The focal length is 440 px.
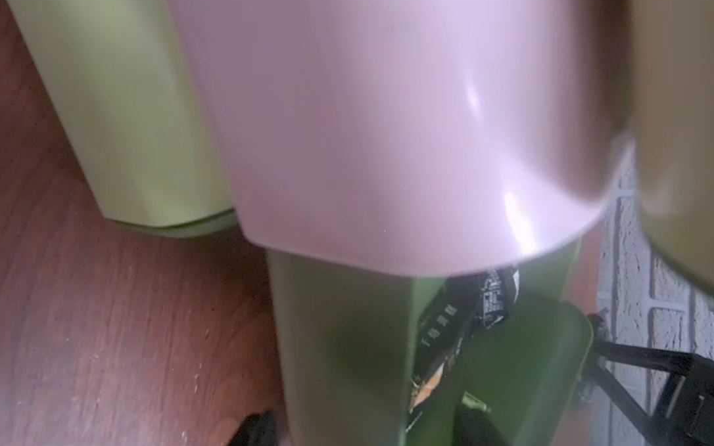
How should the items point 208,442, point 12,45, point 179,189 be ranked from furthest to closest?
point 208,442 > point 12,45 > point 179,189

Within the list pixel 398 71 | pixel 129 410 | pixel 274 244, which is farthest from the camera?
pixel 129 410

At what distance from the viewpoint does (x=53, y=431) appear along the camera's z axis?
0.485 ft

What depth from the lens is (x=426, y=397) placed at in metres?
0.230

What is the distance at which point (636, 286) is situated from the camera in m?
0.632

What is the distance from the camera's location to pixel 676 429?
31.1 cm

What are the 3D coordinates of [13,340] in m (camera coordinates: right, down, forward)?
(-0.100, 0.031, 0.137)

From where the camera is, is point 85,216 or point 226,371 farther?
point 226,371

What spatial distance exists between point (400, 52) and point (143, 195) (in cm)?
8.0

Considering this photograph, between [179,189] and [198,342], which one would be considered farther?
[198,342]

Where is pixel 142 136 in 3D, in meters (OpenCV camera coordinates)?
(-0.046, -0.018, 0.096)

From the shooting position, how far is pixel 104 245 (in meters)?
0.152

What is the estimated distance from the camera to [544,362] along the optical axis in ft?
0.809

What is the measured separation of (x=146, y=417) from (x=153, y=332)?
2.8 centimetres

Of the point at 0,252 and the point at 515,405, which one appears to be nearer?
the point at 0,252

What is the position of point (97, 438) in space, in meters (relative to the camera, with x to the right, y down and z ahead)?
(-0.085, 0.065, 0.157)

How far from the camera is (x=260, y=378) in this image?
20.2cm

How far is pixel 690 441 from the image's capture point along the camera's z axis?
0.305 m

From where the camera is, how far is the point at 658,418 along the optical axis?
32.1cm

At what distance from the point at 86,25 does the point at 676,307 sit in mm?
722

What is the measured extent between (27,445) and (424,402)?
159 mm

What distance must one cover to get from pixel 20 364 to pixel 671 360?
1.291ft

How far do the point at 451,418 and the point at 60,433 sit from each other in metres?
0.164
